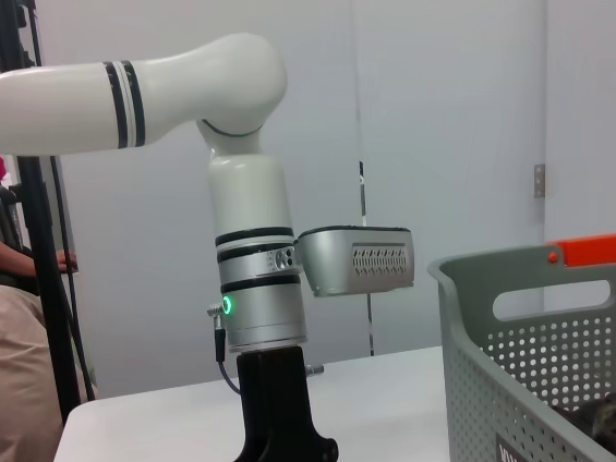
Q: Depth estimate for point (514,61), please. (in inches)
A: Around 33.6 in.
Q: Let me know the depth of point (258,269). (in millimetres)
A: Around 474 mm.
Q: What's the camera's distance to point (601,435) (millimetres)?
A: Around 493 mm.
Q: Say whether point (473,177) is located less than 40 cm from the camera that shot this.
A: no
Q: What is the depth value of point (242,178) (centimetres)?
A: Roughly 48.8 cm.
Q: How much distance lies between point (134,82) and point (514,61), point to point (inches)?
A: About 22.3 in apart.
